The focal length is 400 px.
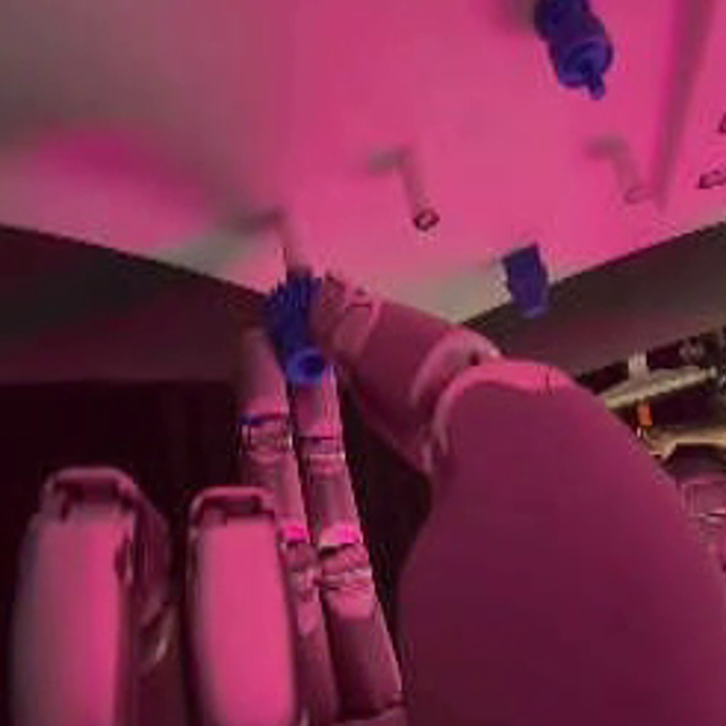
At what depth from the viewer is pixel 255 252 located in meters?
0.142

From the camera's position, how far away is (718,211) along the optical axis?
15.2 centimetres

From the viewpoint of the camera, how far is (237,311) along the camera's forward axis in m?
0.189

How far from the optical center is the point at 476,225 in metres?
0.158

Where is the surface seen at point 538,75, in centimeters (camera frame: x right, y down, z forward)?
(4.4, -6.4, 9.4)

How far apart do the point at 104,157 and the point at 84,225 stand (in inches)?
0.97

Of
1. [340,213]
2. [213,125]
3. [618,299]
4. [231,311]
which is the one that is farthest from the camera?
[618,299]

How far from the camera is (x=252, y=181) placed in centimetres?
11.2

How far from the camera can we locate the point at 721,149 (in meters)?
0.105

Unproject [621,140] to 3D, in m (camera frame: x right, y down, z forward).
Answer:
(0.086, -0.067, 0.116)

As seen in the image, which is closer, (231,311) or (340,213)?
(340,213)

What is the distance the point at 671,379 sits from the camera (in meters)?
1.209

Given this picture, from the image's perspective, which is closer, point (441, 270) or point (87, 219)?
point (87, 219)

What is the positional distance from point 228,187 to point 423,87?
2.23 inches

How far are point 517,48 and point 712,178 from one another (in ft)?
0.357

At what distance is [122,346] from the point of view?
0.180 metres

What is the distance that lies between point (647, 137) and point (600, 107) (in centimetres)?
2.8

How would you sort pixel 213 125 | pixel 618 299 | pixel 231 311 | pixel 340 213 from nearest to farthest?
pixel 213 125
pixel 340 213
pixel 231 311
pixel 618 299

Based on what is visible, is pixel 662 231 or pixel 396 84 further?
pixel 662 231

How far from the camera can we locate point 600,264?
0.212m

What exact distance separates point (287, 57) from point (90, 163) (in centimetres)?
5.2

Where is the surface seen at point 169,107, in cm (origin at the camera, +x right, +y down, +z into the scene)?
(-4.4, -4.8, 8.2)

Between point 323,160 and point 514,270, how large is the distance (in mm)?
109
